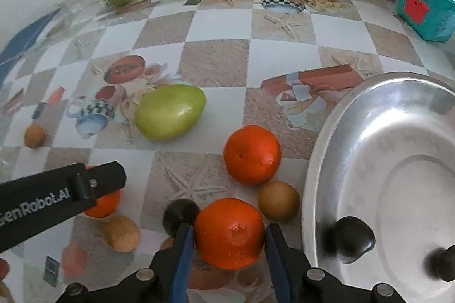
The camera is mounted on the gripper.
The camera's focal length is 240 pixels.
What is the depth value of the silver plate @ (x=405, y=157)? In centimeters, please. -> It's about 15.0cm away.
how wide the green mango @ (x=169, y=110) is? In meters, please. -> It's about 0.053m across.
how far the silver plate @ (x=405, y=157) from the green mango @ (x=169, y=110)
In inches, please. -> It's about 7.3in.
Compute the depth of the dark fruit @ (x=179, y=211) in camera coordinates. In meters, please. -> 0.140m from the camera.
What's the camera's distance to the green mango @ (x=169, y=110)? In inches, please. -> The depth is 6.1in.
